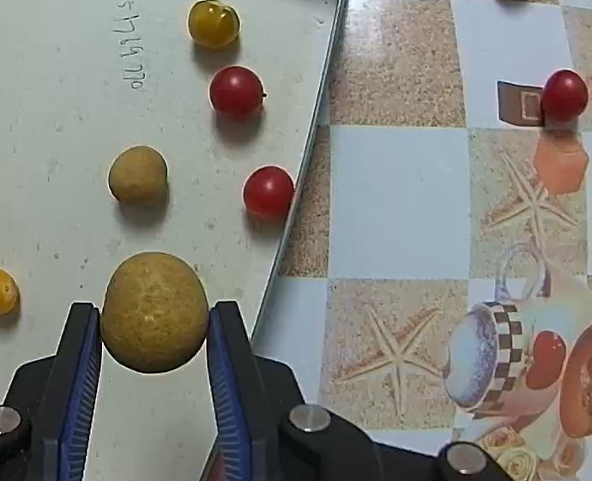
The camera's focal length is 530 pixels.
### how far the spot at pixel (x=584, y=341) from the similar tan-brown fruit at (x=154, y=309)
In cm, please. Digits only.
21.0

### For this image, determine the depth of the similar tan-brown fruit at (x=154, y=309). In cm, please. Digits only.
10.8

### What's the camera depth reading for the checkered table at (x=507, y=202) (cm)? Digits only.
22.8

